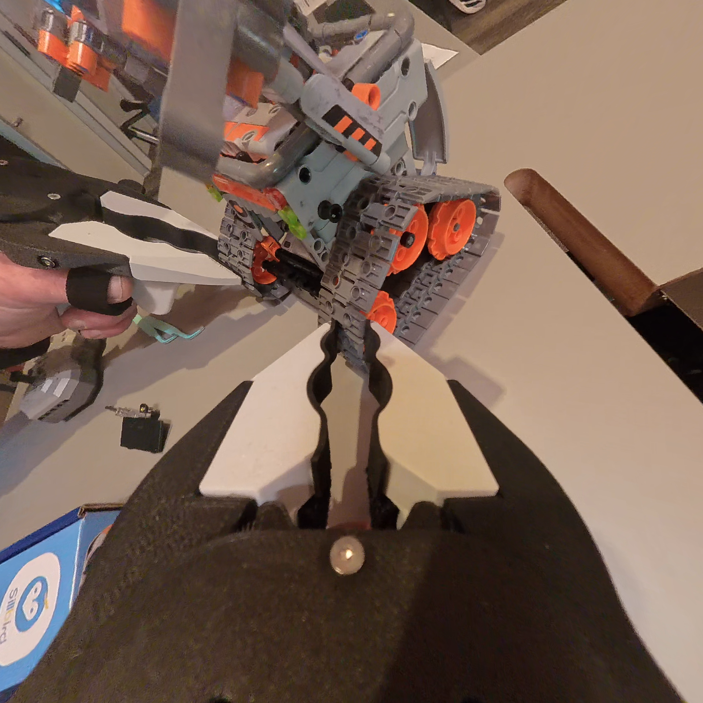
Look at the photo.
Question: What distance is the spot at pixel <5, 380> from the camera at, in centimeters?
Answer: 160.2

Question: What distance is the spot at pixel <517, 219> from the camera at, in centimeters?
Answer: 19.2

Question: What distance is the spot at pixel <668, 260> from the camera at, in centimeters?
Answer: 14.9

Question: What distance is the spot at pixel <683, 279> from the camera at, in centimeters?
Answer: 14.4

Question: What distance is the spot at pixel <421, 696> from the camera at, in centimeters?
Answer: 3.7

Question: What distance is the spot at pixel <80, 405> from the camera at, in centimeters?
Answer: 29.0

